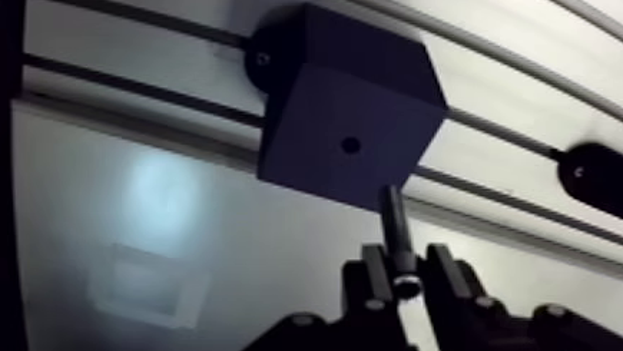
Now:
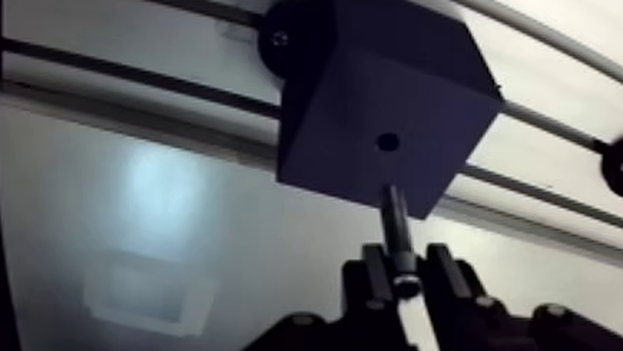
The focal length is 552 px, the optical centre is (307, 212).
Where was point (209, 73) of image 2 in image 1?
[203, 88]
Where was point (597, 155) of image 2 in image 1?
[554, 162]
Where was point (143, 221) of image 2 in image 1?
[144, 218]
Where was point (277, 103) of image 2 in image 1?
[261, 115]
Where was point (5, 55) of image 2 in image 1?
[25, 68]
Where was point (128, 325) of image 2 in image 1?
[127, 318]
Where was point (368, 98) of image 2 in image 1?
[332, 108]
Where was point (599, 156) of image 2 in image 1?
[556, 163]
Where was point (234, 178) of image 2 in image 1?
[223, 179]
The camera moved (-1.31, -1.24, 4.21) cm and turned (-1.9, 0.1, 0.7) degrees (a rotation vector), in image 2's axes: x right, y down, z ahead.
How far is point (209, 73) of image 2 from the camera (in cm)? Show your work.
Match in image 1: (203, 88)
Lens distortion: small
Without the rotation = (203, 88) rotated by (1.9, -0.1, -0.7) degrees = (200, 70)
Disparity in x = 200 − 209 = -9 px, too small to triangulate
Estimated depth ≈ 28.2 cm
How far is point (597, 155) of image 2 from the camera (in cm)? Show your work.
Match in image 1: (554, 162)
Lens distortion: too large to triangulate
Estimated depth ≈ 31.6 cm
